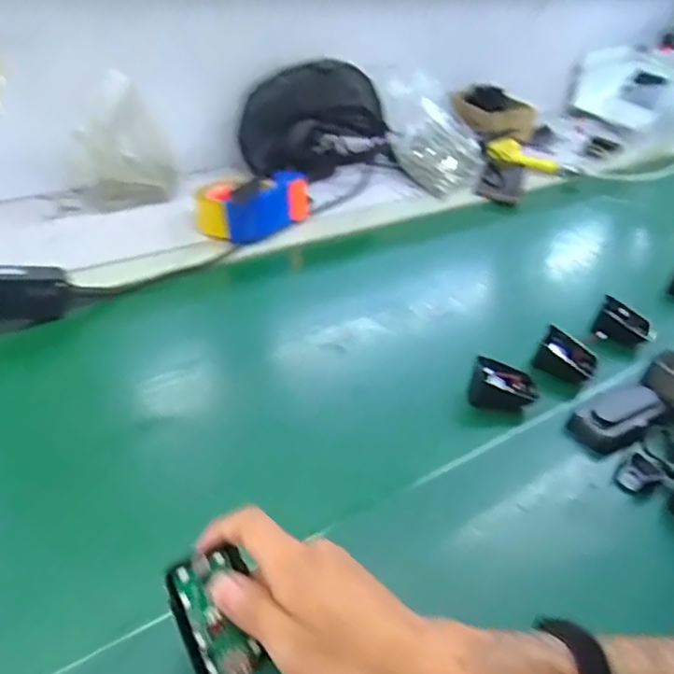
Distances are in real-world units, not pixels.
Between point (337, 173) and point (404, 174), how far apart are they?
0.117 metres

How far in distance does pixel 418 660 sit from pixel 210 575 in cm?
12.2

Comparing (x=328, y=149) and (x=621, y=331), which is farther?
(x=328, y=149)

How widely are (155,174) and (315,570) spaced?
726mm

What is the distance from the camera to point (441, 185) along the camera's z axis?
0.997m

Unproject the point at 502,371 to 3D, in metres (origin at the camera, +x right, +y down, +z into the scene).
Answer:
(0.169, 0.035, 0.596)

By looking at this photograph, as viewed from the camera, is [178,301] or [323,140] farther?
[323,140]

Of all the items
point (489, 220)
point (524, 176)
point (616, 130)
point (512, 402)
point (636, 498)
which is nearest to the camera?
point (636, 498)

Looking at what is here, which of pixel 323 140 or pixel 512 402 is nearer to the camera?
pixel 512 402

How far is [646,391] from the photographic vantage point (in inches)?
23.31

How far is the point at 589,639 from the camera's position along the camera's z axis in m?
0.323

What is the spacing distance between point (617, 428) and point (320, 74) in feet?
2.425

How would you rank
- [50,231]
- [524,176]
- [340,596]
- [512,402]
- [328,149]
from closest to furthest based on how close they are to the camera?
[340,596] < [512,402] < [50,231] < [328,149] < [524,176]

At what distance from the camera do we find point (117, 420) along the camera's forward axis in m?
0.953

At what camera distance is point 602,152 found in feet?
3.971

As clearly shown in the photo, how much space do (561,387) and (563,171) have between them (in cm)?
62.4

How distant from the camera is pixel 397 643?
0.294 m

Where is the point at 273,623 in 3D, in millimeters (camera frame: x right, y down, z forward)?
(-32, 147, 301)

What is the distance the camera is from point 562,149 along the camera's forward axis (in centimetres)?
119.8

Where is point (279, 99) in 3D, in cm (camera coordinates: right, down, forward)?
(-10.1, -41.6, 102.5)

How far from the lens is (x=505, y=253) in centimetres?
105.6

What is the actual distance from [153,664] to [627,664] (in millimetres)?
292

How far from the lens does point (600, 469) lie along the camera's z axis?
53.9cm
